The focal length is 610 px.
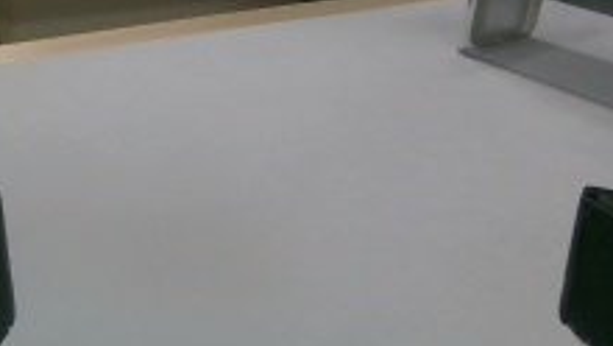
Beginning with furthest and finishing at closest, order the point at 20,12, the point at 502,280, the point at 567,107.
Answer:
1. the point at 20,12
2. the point at 567,107
3. the point at 502,280

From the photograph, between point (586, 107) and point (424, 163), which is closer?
point (424, 163)

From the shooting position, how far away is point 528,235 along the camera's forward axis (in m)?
0.293

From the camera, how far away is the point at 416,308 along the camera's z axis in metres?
0.241

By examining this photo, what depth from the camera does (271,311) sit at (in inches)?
9.01

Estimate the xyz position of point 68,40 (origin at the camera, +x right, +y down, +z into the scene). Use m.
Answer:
(-0.210, -0.117, 0.510)

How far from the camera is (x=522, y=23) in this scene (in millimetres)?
543

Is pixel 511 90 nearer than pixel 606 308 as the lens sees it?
No

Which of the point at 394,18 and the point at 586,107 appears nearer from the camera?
the point at 586,107

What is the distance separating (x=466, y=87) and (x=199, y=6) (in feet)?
4.875

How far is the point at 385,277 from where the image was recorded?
0.255m

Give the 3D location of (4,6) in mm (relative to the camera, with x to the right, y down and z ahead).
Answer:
(-744, -410, 1404)

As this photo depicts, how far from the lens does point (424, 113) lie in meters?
0.400

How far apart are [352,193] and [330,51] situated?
0.663 ft

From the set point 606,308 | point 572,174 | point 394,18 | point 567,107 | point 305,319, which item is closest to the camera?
point 606,308

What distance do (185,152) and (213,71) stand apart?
11.6cm

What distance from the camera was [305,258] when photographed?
259mm

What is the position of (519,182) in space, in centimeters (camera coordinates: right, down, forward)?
(11.0, 0.5, 33.5)

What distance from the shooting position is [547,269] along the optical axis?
0.272m

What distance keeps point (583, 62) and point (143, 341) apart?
0.432m

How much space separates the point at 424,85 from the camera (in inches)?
17.48

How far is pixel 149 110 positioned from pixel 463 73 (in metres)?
0.240

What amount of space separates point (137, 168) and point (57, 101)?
3.75 inches
